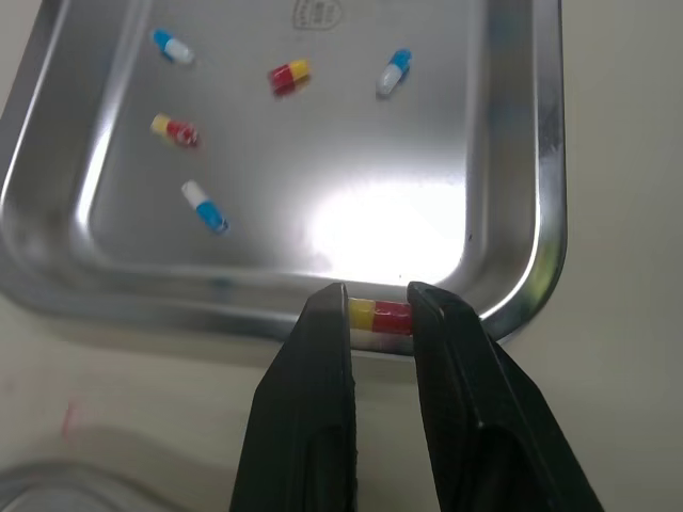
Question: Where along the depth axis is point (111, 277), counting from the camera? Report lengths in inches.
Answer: 6.3 in

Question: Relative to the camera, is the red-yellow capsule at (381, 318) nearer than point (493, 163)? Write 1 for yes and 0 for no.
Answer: 1

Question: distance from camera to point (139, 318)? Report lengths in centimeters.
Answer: 14.4 cm

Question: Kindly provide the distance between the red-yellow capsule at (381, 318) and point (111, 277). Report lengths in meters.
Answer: 0.114 m

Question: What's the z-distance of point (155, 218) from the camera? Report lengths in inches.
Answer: 6.9 in

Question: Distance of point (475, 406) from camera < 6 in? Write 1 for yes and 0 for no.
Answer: 1

